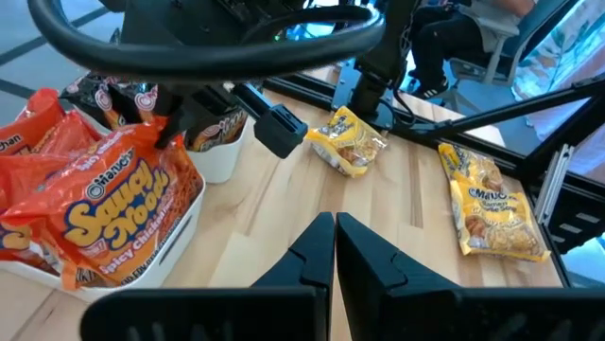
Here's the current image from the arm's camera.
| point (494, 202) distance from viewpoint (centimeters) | 48.5 |
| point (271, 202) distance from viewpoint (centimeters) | 43.0 |
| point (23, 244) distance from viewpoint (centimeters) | 23.1 |
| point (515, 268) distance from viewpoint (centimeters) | 46.1 |
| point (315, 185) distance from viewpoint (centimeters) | 47.5 |
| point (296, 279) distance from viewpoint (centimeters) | 6.1 |
